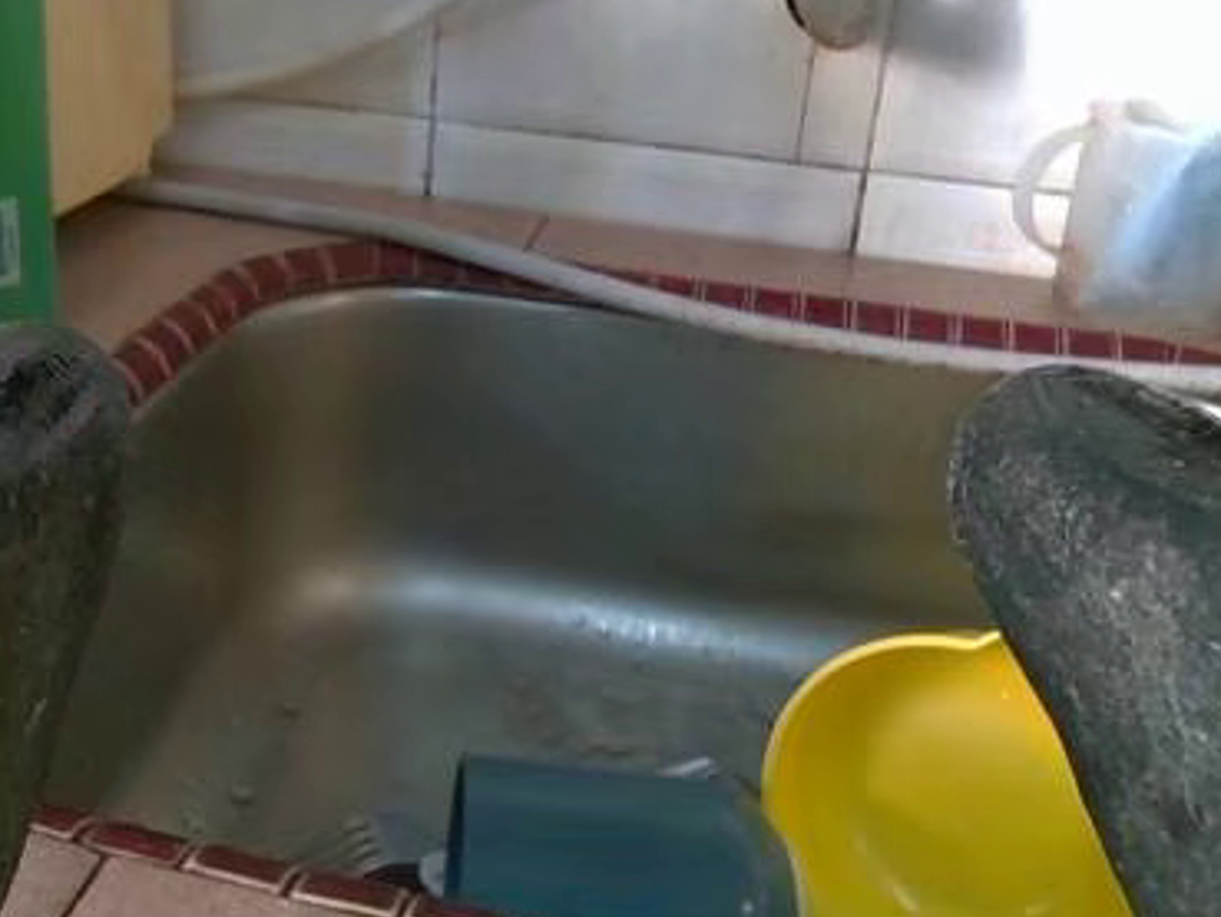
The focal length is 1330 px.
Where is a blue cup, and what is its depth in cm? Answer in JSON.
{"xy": [630, 855], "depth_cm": 35.3}
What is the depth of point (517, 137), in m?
0.597
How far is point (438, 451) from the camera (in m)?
0.538
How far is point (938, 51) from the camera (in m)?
0.548
